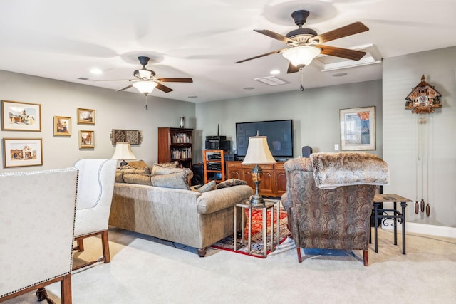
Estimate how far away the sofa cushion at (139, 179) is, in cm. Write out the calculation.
Endpoints: (122, 177), (150, 180)
Physical size ≈ 34.1 cm
Apparent size = √((150 − 122)² + (180 − 177)²) = 28 px
Focal length ≈ 280 px
Depth = focal length × physical size ÷ apparent size = 280 × 34.1 ÷ 28 = 341.0 cm
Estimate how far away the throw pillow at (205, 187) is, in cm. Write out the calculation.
Endpoints: (197, 189), (216, 184)
Physical size ≈ 21.5 cm
Apparent size = √((216 − 197)² + (189 − 184)²) = 20 px
Depth = focal length × physical size ÷ apparent size = 280 × 21.5 ÷ 20 = 301.0 cm
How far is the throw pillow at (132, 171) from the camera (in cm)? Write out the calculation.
Endpoints: (117, 170), (150, 170)
Physical size ≈ 41.0 cm
Apparent size = 150 − 117 = 33 px
Depth = focal length × physical size ÷ apparent size = 280 × 41.0 ÷ 33 = 347.9 cm
